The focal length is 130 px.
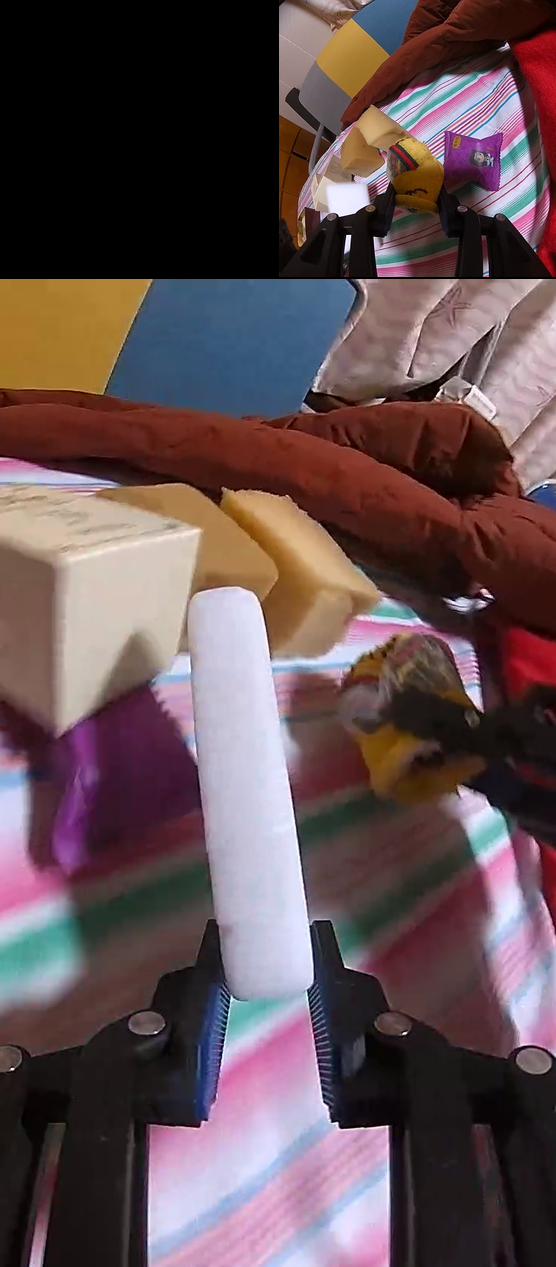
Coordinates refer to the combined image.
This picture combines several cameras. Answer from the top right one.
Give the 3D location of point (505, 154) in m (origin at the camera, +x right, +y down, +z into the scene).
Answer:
(0.091, 0.014, 0.114)

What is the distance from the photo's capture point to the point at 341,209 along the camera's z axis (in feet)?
0.43

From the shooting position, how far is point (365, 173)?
19.8cm

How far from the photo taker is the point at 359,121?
191 mm

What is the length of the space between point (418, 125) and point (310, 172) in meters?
0.84

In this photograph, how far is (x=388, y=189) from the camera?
0.10 metres

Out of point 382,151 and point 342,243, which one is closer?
point 342,243

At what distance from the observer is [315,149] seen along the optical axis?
0.72 metres

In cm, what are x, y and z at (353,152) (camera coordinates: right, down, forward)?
(-8.8, 1.8, 16.6)

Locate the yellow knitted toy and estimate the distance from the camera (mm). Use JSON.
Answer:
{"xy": [416, 177], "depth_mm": 97}

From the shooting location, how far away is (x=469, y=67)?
19.9 cm

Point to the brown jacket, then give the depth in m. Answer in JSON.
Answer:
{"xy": [437, 42], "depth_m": 0.150}

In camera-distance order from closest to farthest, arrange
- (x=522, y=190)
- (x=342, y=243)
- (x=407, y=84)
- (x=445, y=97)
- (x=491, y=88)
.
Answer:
1. (x=342, y=243)
2. (x=522, y=190)
3. (x=491, y=88)
4. (x=445, y=97)
5. (x=407, y=84)

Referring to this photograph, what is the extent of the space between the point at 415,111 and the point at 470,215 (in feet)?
0.60

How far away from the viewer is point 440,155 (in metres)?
0.16

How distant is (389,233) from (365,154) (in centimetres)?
11.7

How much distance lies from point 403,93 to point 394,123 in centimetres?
10.8

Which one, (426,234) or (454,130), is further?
(454,130)

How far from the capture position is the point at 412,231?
0.416ft
